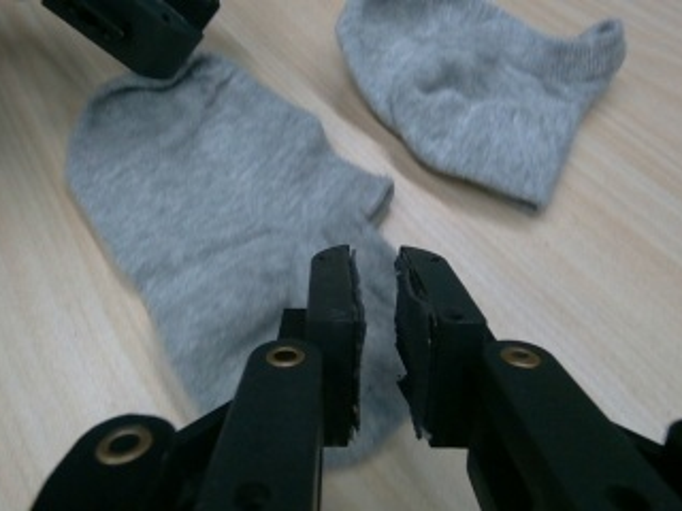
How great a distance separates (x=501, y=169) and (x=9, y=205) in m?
0.16

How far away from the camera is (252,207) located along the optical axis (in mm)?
146

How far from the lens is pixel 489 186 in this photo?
144 mm

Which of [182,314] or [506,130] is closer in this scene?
[182,314]

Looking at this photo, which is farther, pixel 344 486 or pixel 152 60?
pixel 152 60

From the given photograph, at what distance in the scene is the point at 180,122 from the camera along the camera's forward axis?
161 millimetres

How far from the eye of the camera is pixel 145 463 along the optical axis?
5.2 centimetres

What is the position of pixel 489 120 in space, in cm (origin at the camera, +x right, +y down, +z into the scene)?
(4.9, -4.5, 15.4)

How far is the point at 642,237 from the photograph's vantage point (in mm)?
147

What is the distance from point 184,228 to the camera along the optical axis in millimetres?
142

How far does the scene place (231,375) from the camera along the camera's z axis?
12.4 cm

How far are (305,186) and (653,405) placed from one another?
115 millimetres

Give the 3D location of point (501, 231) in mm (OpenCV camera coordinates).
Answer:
(51, -8, 148)

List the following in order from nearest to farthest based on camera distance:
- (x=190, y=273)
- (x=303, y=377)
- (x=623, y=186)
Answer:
(x=303, y=377) → (x=190, y=273) → (x=623, y=186)

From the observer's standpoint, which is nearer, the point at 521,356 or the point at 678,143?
the point at 521,356

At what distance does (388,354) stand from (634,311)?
78 mm

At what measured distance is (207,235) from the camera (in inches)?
5.56

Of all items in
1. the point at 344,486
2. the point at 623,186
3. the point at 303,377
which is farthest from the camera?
the point at 623,186

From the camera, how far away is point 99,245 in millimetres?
144

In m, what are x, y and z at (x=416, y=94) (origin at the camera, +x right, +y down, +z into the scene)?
(0.025, -0.054, 0.155)

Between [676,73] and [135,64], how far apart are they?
200 millimetres

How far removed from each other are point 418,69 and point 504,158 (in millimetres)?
44

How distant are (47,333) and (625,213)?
0.18 metres
